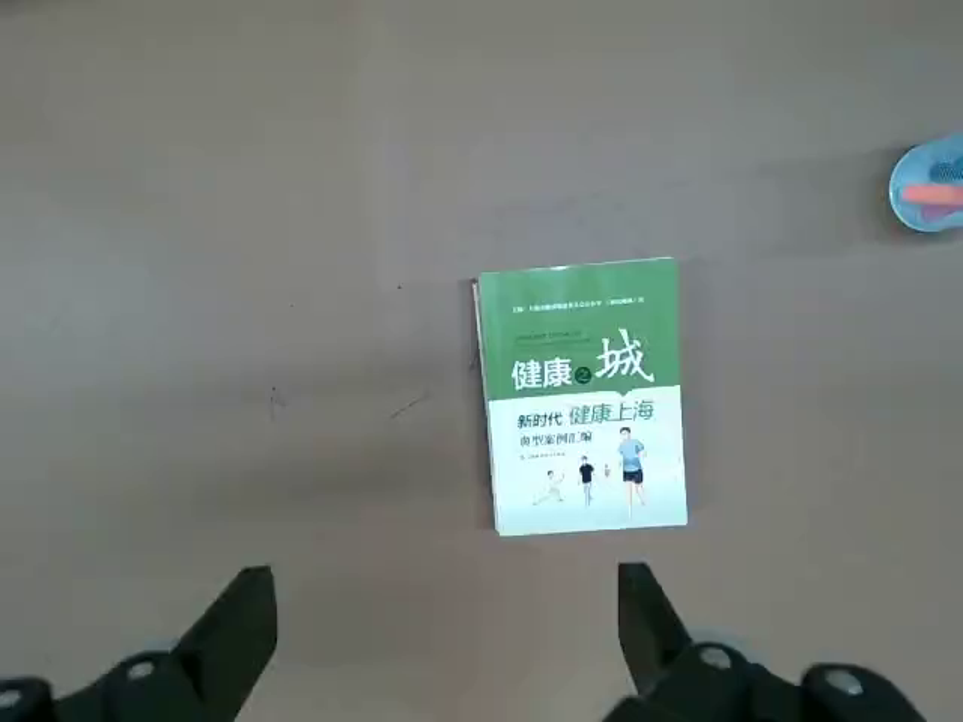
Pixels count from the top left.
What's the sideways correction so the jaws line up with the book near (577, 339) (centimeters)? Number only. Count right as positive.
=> 8.9
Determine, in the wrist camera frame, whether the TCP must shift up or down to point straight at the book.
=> up
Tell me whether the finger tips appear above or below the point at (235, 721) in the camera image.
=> above
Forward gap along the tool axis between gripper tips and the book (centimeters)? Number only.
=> 36.3
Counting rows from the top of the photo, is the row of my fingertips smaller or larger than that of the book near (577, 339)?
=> larger
